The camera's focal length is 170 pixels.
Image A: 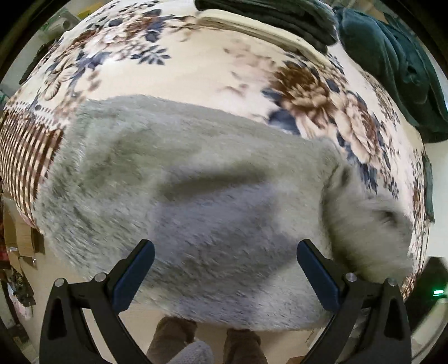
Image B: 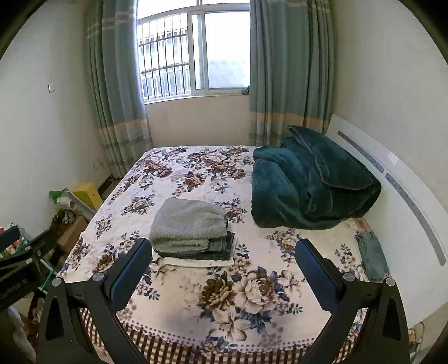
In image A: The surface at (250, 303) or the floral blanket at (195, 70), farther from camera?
the floral blanket at (195, 70)
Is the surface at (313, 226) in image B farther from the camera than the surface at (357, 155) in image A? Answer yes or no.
yes
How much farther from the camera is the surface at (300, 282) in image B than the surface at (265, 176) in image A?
39.7 cm
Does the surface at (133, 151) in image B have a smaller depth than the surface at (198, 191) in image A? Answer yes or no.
no
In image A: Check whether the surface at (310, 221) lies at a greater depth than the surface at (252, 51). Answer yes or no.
no
